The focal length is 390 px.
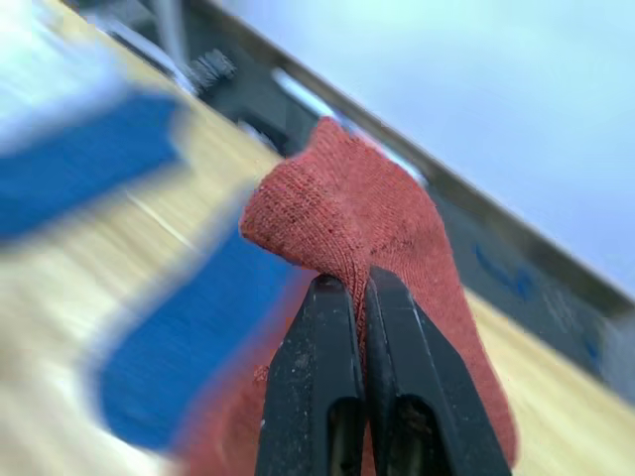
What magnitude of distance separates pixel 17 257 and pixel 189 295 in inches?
4.58

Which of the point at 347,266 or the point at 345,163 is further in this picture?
the point at 345,163

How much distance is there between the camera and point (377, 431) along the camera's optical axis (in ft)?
0.20

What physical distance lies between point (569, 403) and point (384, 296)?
231 mm

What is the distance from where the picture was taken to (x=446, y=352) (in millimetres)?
66

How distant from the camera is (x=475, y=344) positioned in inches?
5.55

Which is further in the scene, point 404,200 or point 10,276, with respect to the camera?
point 10,276

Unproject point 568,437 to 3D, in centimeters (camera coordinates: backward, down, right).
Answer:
(-22.3, 11.9, 14.6)

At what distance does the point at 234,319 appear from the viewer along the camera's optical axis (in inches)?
9.81

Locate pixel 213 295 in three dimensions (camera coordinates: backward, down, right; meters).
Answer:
(-0.257, 0.040, -0.069)

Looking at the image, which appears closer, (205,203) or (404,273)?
(404,273)

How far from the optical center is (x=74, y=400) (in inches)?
8.44

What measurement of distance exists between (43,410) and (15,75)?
271 mm

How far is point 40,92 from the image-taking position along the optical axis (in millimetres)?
312

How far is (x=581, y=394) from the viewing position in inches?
9.40

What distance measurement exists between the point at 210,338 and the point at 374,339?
7.59 inches

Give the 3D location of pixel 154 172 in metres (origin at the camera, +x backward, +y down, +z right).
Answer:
(-0.301, -0.049, -0.128)

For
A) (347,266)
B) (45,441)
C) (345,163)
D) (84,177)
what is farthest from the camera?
(84,177)

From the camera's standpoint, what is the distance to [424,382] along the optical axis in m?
0.06

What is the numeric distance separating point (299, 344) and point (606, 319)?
1354 mm

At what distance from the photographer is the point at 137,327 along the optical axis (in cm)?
24.0

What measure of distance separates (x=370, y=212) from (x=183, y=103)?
0.919ft

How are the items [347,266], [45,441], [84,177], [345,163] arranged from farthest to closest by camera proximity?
1. [84,177]
2. [45,441]
3. [345,163]
4. [347,266]
